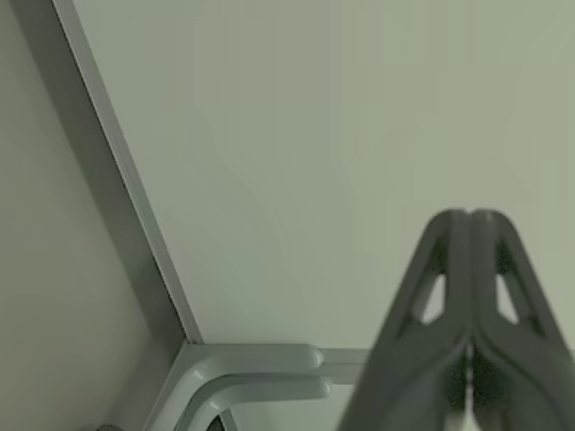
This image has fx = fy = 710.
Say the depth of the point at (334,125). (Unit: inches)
That's 28.7 inches.
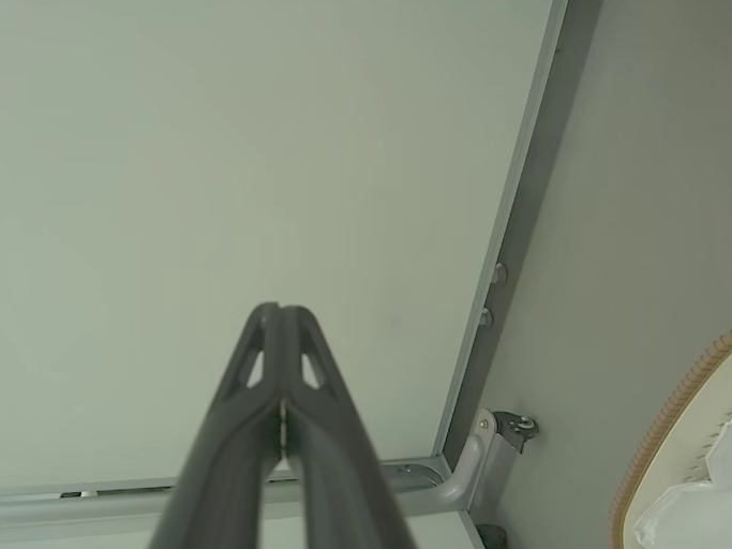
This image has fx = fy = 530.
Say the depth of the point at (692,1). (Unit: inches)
That's 23.5 inches.
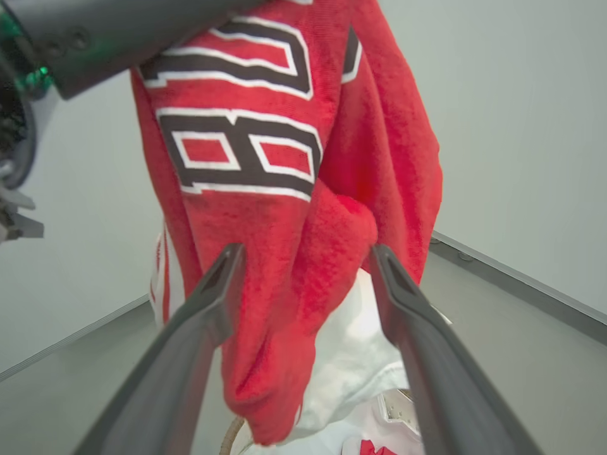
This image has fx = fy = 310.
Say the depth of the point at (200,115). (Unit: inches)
That's 3.8 inches.
